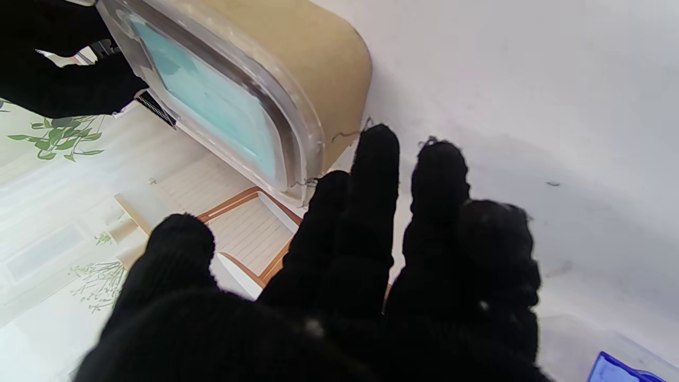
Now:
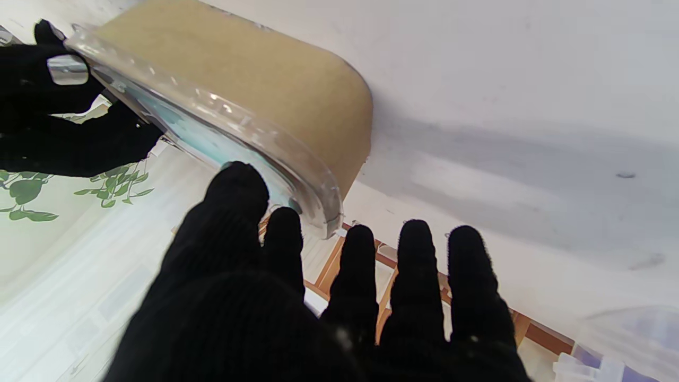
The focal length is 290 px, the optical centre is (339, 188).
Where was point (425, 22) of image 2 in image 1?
[430, 26]
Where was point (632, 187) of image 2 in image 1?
[557, 196]
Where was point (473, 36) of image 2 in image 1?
[464, 45]
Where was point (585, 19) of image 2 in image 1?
[545, 47]
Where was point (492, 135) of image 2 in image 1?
[461, 137]
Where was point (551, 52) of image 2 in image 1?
[518, 69]
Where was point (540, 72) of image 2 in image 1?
[507, 85]
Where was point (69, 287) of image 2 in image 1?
out of view
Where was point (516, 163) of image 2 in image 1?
[475, 166]
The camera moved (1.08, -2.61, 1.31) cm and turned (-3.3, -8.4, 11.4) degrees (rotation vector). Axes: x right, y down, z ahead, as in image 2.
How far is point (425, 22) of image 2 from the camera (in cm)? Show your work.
Same point in image 1: (430, 26)
Lens distortion: small
Corrected for the turn = (430, 26) rotated by (3.3, 8.4, -11.4) degrees = (444, -27)
Shift in y = -27 - 22 = -49 px
Pixels from centre = -27 - 188 = -215 px
Depth = (focal length × move down - pixels from centre × move ahead) / shift = (290 × (-2.61) - (-215) × 1.31) / (-49) = (-756.9 - (-281.65)) / (-49) = -475.25 / (-49) = 9.7 cm
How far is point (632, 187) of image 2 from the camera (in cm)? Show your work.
Same point in image 1: (557, 196)
Lens distortion: small
Corrected for the turn = (557, 196) rotated by (3.3, 8.4, -11.4) degrees = (628, 125)
Shift in y = 125 - 187 = -62 px
Pixels from centre = 125 - 188 = -63 px
Depth = (focal length × move down - pixels from centre × move ahead) / shift = (290 × (-2.61) - (-63) × 1.31) / (-62) = (-756.9 - (-82.53)) / (-62) = -674.37 / (-62) = 10.9 cm
